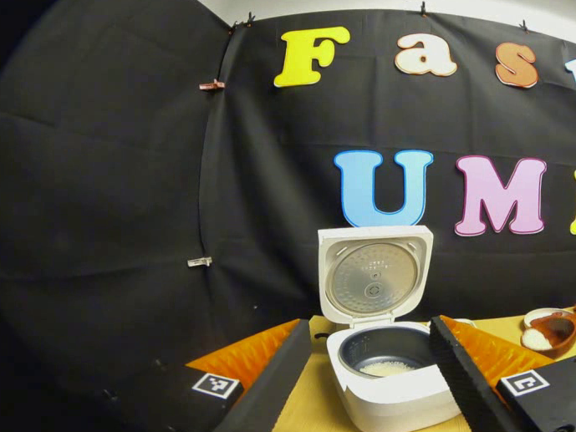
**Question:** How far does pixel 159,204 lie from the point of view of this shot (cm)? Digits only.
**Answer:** 81.3

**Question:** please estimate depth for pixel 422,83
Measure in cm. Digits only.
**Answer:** 75.0

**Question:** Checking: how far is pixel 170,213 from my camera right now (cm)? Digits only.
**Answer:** 85.6

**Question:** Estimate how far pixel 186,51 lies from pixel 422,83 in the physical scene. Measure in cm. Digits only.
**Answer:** 90.2

